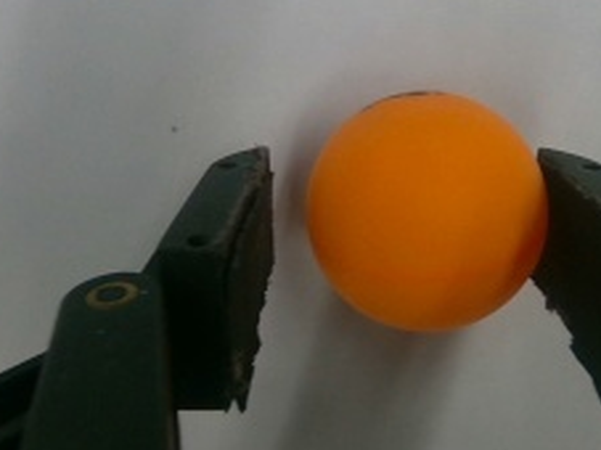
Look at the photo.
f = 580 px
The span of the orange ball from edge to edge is 35 mm.
